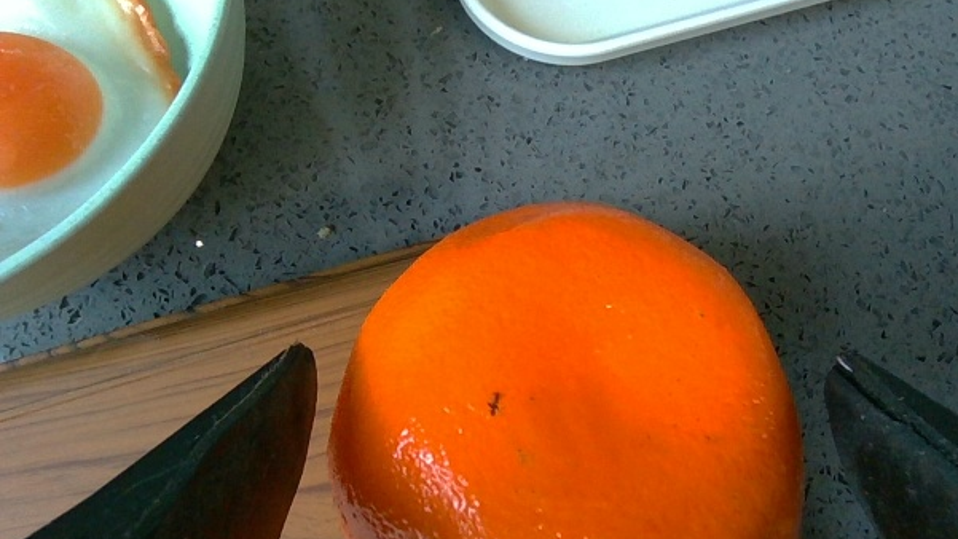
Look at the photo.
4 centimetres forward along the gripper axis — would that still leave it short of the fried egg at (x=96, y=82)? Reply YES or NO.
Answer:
YES
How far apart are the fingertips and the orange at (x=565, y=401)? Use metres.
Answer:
0.024 metres from the fingertips.
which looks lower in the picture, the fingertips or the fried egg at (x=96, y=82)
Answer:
The fingertips are lower in the picture.
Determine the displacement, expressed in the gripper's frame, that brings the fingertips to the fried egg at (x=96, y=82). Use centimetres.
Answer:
Shift 10.5 centimetres to the left, 2.7 centimetres up and 6.8 centimetres forward.
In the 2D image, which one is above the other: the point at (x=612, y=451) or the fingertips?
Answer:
In the 2D image, the fingertips are above the point at (x=612, y=451).
